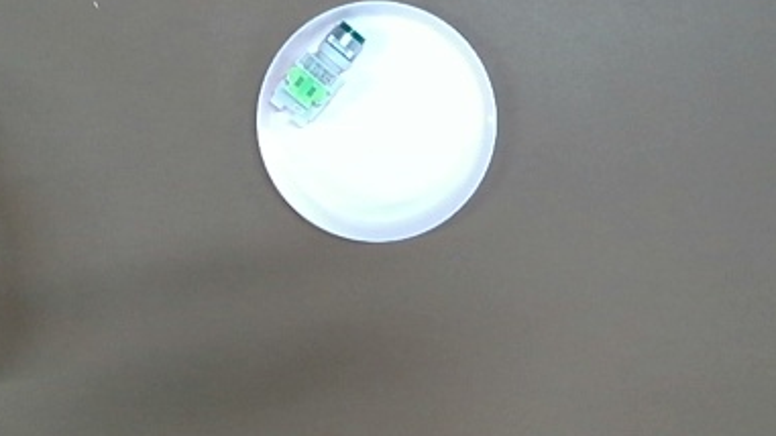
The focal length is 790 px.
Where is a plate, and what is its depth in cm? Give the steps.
Position in the image: (392, 155)
Edge pixels: (376, 1), (376, 241)
Span in the image = 241 − 1 = 240 px
Real span ≈ 18.5 cm
Distance from the camera = focal length × real span ÷ span in the image = 790 × 18.5 ÷ 240 = 60.9 cm
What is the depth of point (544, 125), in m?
0.620
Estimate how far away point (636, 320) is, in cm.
63.6
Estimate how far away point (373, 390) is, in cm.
64.6
